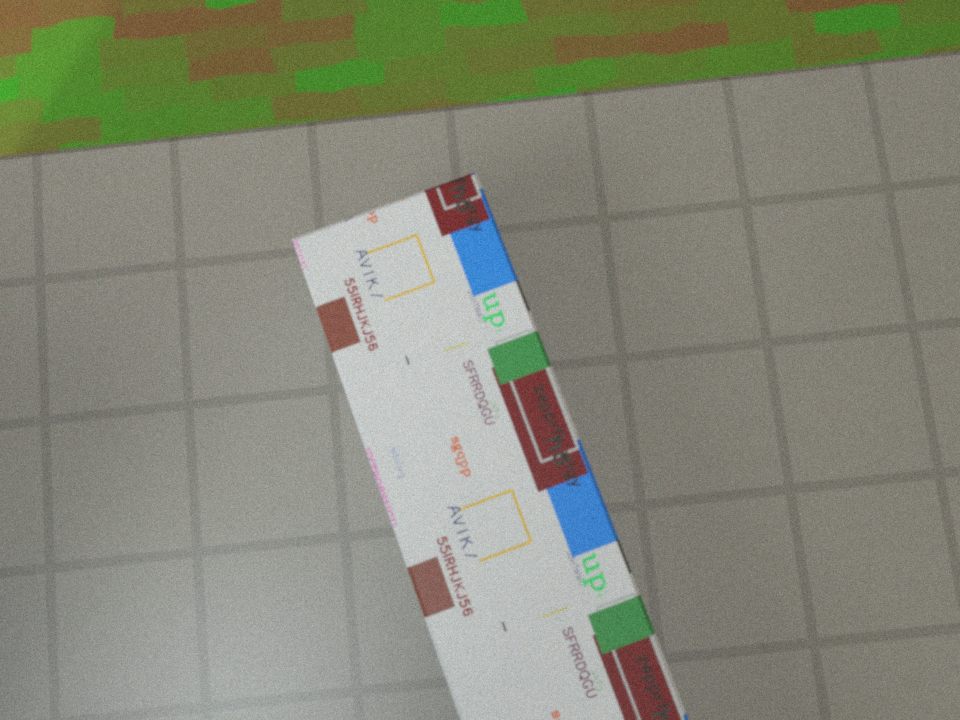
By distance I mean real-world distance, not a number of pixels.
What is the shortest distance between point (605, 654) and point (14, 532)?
15.0cm

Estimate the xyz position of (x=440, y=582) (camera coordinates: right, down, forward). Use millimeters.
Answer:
(-8, 46, 181)

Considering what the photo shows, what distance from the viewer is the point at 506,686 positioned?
0.18 metres

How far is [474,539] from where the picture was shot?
182 mm

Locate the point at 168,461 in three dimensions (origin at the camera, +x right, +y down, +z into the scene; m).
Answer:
(-0.079, 0.026, 0.223)

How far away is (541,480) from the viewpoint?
0.18m

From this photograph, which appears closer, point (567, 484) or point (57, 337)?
point (567, 484)

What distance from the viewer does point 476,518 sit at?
0.18m

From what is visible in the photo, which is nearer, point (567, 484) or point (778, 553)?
point (567, 484)

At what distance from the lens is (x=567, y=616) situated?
17.9cm

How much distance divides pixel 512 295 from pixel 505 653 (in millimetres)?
74

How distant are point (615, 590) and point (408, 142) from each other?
12.7 centimetres

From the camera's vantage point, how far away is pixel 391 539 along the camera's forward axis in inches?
8.61

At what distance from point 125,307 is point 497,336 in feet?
0.34

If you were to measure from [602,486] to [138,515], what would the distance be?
117 mm

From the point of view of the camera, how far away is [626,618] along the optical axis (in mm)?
179

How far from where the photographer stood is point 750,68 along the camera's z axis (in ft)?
3.86

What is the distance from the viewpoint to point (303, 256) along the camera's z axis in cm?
19.1

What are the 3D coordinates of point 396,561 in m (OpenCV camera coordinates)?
(-0.021, 0.050, 0.218)

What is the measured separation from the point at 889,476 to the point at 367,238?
140 mm
